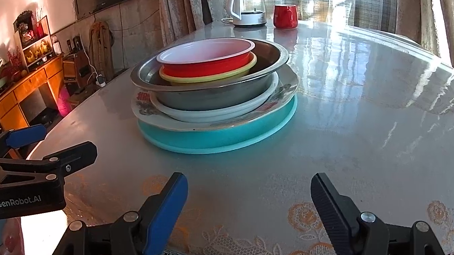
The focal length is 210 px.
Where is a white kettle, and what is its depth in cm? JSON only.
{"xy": [246, 9], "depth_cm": 73.7}
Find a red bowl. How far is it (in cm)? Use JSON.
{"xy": [220, 66], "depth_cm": 18.8}
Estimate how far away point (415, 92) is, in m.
0.270
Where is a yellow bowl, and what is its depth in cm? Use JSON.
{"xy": [246, 67], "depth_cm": 20.4}
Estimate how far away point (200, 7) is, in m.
1.019
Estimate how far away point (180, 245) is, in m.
0.116
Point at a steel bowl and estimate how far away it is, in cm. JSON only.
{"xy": [216, 95], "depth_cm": 17.0}
